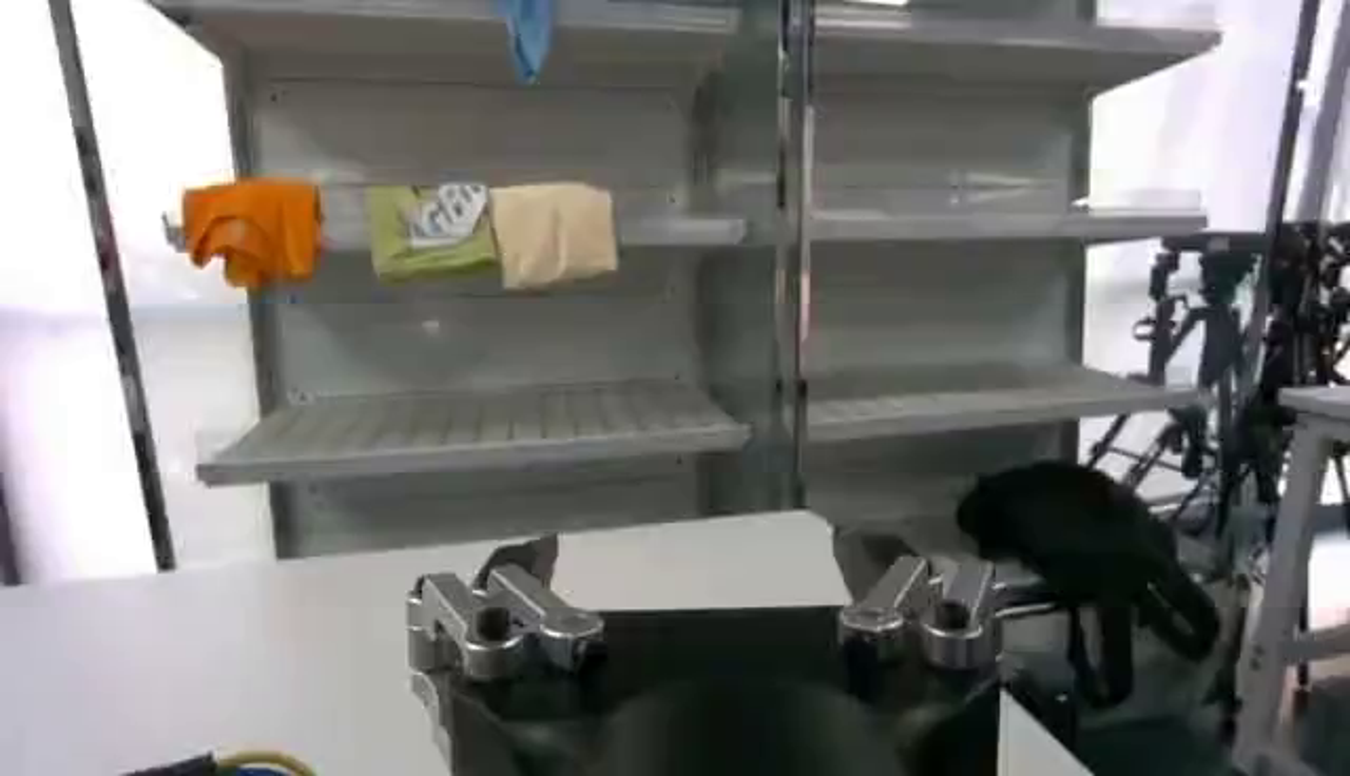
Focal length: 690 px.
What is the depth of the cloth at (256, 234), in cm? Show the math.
True span: about 18.8 cm
Edge pixels: (184, 234), (319, 234)
Apparent span = 319 - 184 = 135 px
Depth = focal length * true span / apparent span = 690 * 18.8 / 135 = 96.1 cm
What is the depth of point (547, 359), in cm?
151.1
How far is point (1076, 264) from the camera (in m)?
1.782
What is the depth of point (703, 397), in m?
1.461
